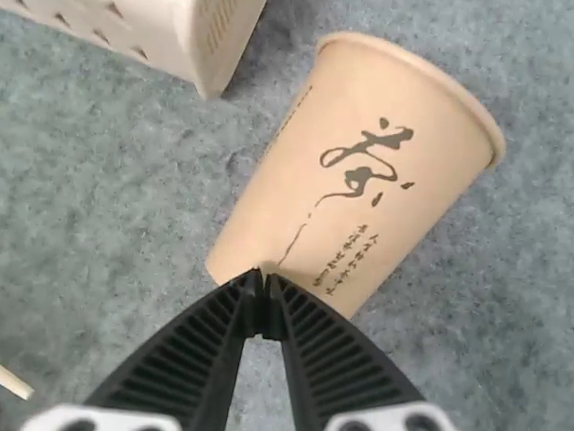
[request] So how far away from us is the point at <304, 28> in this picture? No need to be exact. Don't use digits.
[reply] nineteen centimetres
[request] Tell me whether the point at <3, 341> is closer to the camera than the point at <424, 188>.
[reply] no
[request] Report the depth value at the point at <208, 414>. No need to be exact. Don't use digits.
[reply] eight centimetres
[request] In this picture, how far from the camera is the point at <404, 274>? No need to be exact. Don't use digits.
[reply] eighteen centimetres
